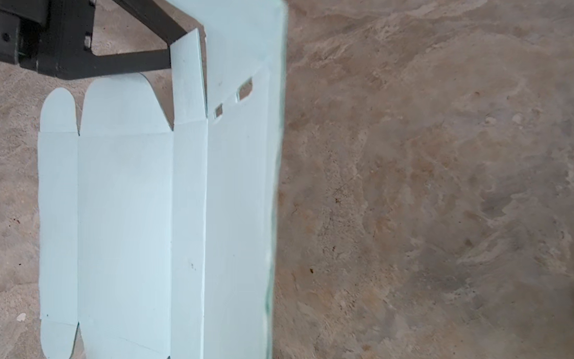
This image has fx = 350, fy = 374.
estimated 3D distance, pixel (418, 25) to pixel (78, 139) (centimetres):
28.4
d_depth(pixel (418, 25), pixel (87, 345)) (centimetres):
5.2
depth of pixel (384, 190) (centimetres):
26.4
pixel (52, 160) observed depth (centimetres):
28.6
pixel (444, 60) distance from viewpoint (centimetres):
28.8
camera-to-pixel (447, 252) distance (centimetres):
24.5
